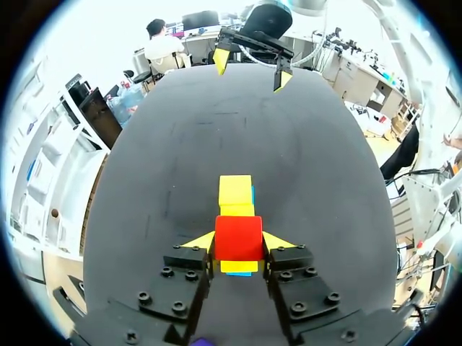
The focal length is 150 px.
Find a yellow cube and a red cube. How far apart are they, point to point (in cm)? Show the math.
Yellow cube: at (235, 191), depth ≈ 14.2 cm
Red cube: at (238, 238), depth ≈ 10.2 cm
Gap across the image ≈ 3.0 cm
Depth gap = 14.2 - 10.2 = 4.0 cm
Distance = sqrt(gap across the image^2 + depth gap^2) = sqrt(3.0^2 + 4.0^2) = 5.0 cm
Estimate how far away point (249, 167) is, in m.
0.261
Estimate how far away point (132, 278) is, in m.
0.162
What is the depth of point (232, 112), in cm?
33.5
